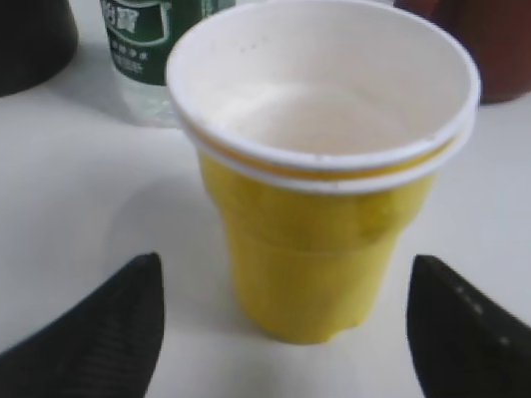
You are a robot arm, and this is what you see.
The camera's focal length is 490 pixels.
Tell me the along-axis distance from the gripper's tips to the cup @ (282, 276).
0.6 centimetres.
